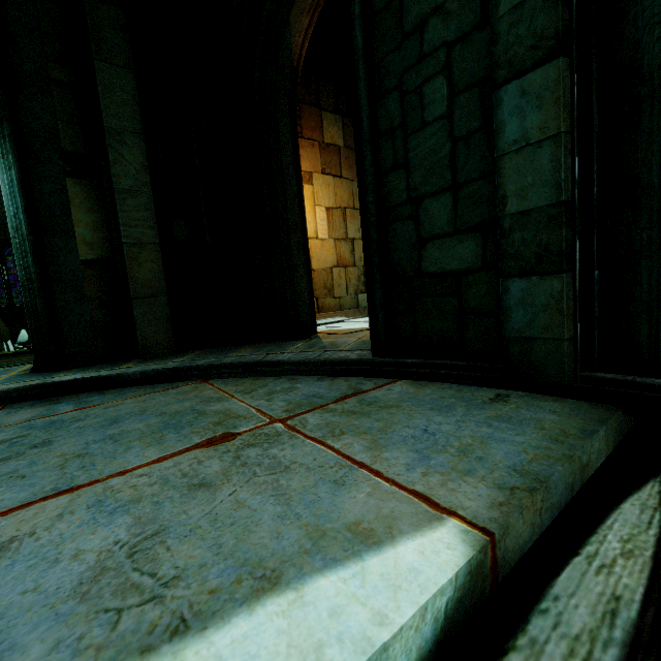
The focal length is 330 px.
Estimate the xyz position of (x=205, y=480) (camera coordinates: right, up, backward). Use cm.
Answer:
(-55, -66, -146)

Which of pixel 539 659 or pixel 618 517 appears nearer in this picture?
pixel 539 659

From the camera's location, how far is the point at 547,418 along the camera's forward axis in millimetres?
1754

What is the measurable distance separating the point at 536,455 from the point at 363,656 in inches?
42.7

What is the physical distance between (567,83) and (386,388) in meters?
2.16

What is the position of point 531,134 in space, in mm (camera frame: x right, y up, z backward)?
(1206, 1175, -1984)

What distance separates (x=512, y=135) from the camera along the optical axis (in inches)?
81.4

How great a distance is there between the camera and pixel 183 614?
32.8 inches

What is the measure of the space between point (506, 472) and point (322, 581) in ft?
2.75

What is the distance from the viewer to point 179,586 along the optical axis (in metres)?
0.92

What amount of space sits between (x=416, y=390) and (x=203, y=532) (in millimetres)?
1699

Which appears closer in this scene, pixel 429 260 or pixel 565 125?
pixel 565 125

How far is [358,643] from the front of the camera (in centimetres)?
72

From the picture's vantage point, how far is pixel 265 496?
4.26 ft

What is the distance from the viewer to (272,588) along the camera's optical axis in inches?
34.8

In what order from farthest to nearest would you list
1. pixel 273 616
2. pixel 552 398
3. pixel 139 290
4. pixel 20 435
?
1. pixel 139 290
2. pixel 20 435
3. pixel 552 398
4. pixel 273 616

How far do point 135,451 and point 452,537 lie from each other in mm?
1670

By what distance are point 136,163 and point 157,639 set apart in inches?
224

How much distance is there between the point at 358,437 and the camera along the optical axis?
175 centimetres

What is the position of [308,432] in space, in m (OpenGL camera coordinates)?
(-0.13, -0.58, -1.87)

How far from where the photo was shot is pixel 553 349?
2.05 metres

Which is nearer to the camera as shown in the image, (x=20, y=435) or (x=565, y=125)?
(x=565, y=125)

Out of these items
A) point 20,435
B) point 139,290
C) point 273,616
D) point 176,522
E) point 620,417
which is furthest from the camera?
point 139,290
